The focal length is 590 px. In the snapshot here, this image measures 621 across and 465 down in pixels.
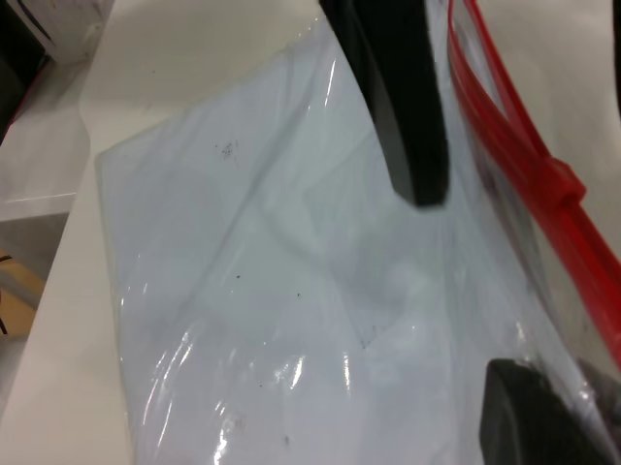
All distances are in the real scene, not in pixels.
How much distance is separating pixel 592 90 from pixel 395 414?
7.30 inches

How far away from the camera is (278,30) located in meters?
0.39

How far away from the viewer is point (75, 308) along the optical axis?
1.029 ft

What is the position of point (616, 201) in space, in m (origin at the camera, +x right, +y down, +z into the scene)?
(0.127, -0.015, 0.242)

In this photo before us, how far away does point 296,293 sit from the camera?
0.24m

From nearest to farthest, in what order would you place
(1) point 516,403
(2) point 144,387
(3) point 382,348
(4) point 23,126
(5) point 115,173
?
(1) point 516,403 < (3) point 382,348 < (2) point 144,387 < (5) point 115,173 < (4) point 23,126

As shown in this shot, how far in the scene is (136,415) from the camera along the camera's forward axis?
0.868 feet

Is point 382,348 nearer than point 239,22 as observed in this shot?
Yes

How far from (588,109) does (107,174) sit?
26.7cm

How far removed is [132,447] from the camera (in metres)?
0.26

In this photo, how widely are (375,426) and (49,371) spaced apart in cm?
18.0

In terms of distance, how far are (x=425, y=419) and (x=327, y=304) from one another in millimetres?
58

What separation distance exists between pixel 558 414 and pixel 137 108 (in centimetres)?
34.9

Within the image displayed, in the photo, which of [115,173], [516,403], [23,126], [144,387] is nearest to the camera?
[516,403]

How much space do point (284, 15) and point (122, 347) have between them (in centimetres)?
24.0

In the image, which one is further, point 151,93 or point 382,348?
point 151,93

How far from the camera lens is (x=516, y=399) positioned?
104 mm

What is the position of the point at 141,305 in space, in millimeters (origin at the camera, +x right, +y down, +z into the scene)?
(-82, 34, 296)

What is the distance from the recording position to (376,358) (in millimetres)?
206

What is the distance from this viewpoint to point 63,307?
31.7cm

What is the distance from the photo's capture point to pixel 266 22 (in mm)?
399

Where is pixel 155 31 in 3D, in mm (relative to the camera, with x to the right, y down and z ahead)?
(-109, -151, 435)
